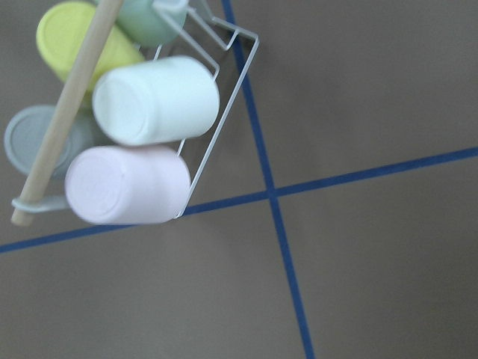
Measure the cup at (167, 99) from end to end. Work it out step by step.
Physical span ≈ 10.2 cm
Opposite edges: (95, 114), (217, 89)
Span in the image = √((217 - 95)² + (114 - 89)²) = 125 px
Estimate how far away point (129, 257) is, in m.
0.419
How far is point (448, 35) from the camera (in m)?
0.361
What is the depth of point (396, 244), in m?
0.372
